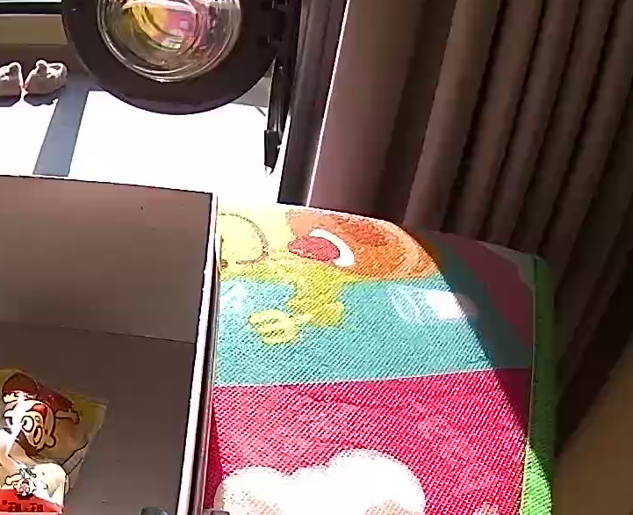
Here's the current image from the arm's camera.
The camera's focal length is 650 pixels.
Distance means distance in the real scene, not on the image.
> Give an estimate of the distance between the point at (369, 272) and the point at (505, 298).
about 0.073 metres
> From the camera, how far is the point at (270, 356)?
about 0.255 metres
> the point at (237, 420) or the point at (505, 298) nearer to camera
the point at (237, 420)
